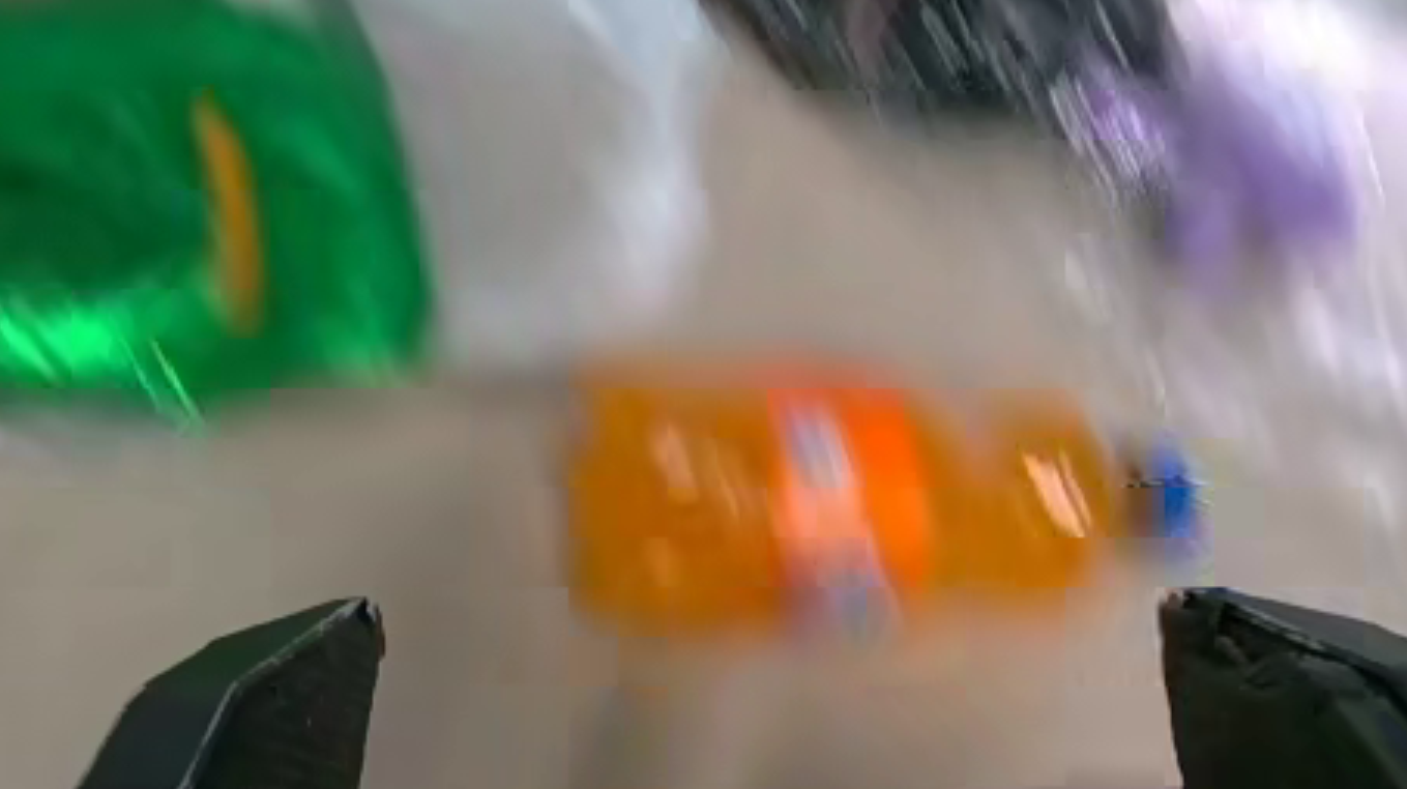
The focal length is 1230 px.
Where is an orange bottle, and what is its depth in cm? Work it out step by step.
Pixel: (802, 498)
Edges: (882, 386), (882, 622)
Apparent span = 622 - 386 = 236 px
Physical span ≈ 5.5 cm
Distance = focal length × physical span / apparent span = 1230 × 5.5 / 236 = 28.7 cm
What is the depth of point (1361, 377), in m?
0.429
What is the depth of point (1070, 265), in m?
0.425
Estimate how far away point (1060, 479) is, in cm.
29.9
